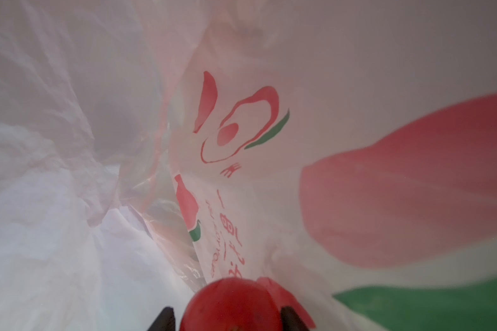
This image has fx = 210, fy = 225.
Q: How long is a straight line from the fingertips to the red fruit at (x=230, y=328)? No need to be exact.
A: 0.02 meters
